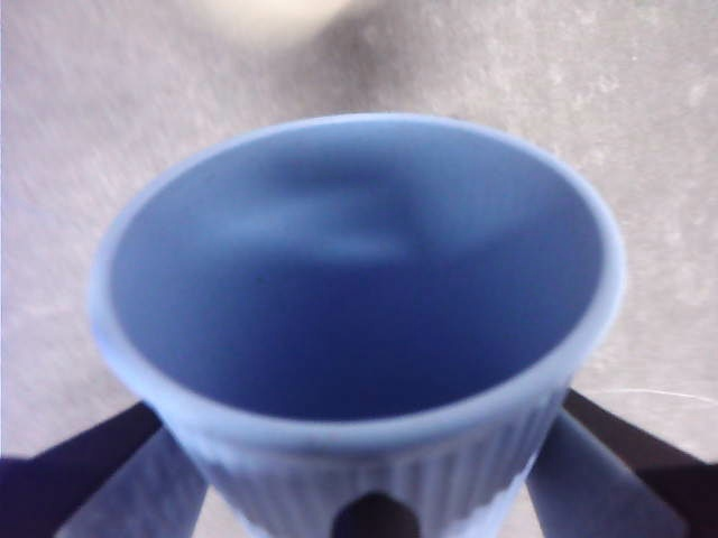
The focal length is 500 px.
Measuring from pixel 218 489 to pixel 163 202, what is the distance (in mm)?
51

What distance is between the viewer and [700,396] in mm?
404

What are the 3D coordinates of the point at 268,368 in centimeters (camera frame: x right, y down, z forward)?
(-2.5, 2.5, 12.7)

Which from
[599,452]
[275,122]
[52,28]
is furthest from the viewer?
[275,122]

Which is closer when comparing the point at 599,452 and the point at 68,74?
the point at 599,452

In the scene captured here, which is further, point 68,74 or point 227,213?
point 68,74

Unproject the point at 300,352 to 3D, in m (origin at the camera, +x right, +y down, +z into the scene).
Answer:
(-0.018, 0.022, 0.133)

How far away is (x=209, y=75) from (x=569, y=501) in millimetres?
163

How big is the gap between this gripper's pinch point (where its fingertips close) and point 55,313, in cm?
10.7

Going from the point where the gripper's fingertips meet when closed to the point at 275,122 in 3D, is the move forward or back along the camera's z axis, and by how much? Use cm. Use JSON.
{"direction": "forward", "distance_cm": 5.5}

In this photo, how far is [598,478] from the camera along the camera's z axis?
85 millimetres

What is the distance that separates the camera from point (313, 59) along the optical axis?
0.190m

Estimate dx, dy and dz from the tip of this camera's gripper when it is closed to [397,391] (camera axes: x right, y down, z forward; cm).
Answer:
(0.9, 0.9, 0.9)

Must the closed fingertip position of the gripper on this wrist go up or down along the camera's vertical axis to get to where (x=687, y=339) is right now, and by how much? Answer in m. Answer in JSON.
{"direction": "down", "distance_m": 0.027}

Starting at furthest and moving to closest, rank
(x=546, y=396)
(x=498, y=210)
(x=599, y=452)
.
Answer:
(x=498, y=210) > (x=599, y=452) > (x=546, y=396)

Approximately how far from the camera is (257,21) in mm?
178

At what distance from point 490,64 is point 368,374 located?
163 millimetres

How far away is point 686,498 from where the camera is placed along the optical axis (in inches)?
2.61

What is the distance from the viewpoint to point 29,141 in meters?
0.153

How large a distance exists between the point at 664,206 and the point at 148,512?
33.6 cm

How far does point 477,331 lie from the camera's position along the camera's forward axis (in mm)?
120

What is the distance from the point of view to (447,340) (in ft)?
0.424

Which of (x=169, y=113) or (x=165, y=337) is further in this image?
(x=169, y=113)

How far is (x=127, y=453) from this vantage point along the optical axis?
81mm

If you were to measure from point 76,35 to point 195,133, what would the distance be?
4.3 centimetres

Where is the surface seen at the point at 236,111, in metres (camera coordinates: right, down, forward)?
(-0.047, -0.056, 0.180)
